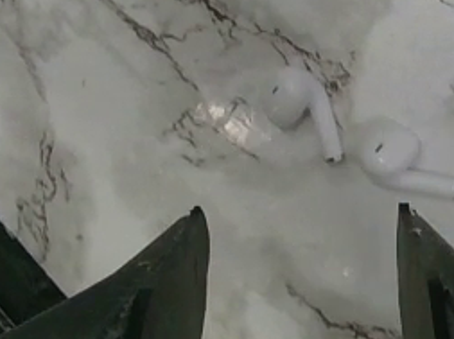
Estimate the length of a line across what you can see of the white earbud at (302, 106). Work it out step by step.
Real span ≈ 2.4 cm
Opposite edges: (272, 85), (338, 130)
Span in pixels = sqrt((338 - 272)^2 + (130 - 85)^2) = 80 px
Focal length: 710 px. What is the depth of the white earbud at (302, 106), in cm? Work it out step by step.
Distance = focal length * real span / span in pixels = 710 * 2.4 / 80 = 21.3 cm
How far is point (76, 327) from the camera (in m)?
0.089
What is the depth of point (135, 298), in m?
0.099
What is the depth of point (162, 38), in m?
0.215
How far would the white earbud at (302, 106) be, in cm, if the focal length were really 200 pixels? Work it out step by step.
Distance = focal length * real span / span in pixels = 200 * 2.4 / 80 = 6.0 cm
